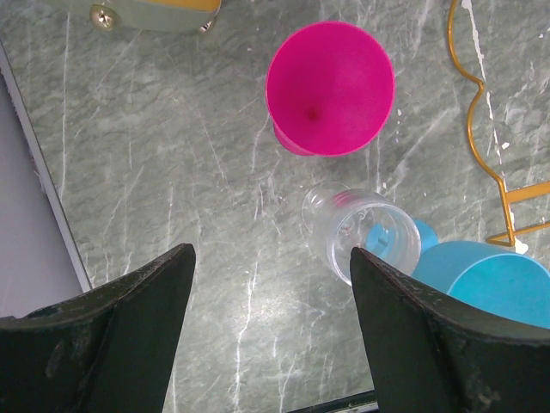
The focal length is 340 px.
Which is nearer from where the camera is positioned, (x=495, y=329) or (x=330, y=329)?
(x=495, y=329)

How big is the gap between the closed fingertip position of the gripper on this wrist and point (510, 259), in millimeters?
195

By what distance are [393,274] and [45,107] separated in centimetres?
42.0

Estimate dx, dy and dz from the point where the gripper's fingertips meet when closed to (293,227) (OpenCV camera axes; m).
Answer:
(0.021, 0.003, 0.244)

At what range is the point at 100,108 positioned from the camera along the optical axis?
375 mm

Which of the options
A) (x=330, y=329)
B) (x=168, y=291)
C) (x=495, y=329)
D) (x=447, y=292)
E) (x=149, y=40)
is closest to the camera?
(x=495, y=329)

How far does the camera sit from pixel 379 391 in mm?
112

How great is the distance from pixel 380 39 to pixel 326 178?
162 millimetres

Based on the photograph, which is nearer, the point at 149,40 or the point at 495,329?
the point at 495,329

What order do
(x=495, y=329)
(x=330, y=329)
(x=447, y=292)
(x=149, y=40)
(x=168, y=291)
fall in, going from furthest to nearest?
1. (x=330, y=329)
2. (x=149, y=40)
3. (x=447, y=292)
4. (x=168, y=291)
5. (x=495, y=329)

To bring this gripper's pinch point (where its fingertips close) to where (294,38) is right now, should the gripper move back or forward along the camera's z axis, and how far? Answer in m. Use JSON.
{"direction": "forward", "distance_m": 0.063}

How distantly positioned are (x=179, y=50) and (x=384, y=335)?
365 mm

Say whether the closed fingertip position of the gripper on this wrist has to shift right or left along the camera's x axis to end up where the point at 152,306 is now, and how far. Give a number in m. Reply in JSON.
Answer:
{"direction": "left", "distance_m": 0.038}

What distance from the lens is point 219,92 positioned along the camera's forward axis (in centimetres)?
37.3

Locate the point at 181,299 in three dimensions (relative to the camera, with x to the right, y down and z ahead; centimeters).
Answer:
(-3.7, 3.6, 13.3)

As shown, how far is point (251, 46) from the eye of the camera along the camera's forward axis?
36.6 cm

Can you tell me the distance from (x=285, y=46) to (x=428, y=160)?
0.804 ft

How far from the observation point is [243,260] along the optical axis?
398 mm

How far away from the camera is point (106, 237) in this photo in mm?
395

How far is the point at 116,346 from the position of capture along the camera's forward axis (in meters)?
0.078

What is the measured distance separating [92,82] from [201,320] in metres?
0.301

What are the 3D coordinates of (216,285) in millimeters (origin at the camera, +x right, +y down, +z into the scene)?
(-68, 91, 403)

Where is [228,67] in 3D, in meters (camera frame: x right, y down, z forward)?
(-0.051, -0.155, 0.369)

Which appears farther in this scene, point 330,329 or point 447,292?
point 330,329

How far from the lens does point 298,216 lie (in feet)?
1.285

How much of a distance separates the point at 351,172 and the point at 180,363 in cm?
31.2

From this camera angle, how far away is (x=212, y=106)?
0.375 m
